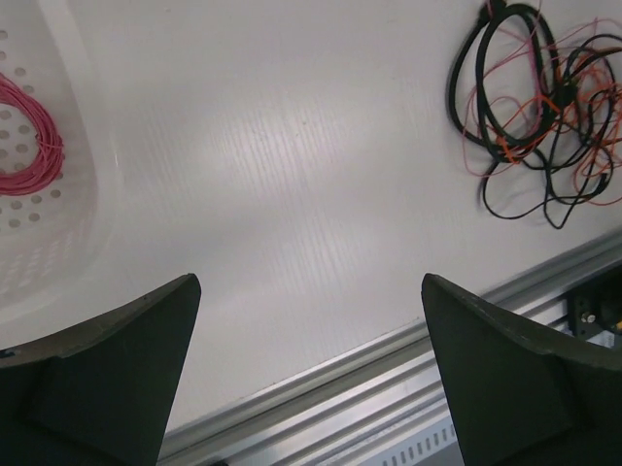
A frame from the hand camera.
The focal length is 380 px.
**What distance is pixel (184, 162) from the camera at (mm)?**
279

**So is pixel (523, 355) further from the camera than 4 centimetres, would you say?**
Yes

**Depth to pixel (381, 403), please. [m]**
0.387

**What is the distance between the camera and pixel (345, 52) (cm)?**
29.9

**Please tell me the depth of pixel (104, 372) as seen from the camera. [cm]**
8.4

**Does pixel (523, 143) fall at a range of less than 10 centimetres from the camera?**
No

